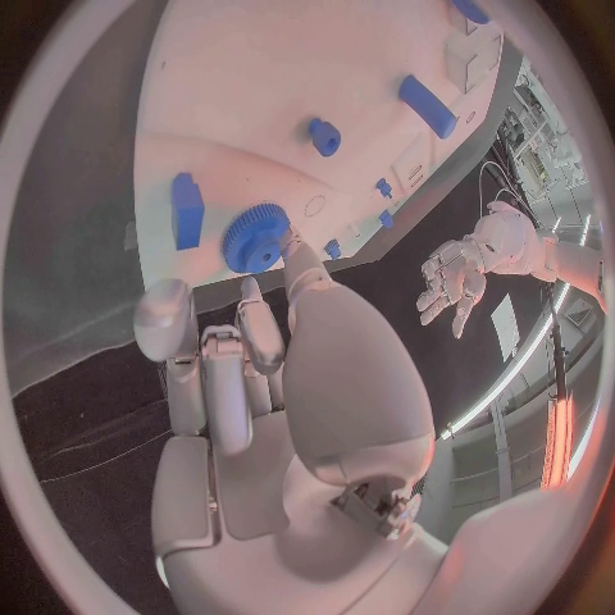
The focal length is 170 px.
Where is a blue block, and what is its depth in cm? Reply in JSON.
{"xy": [187, 209], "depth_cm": 5.8}
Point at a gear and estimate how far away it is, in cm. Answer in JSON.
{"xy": [255, 236], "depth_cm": 11.6}
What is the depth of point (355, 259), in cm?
44.4
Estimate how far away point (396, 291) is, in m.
0.915
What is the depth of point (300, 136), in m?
0.073
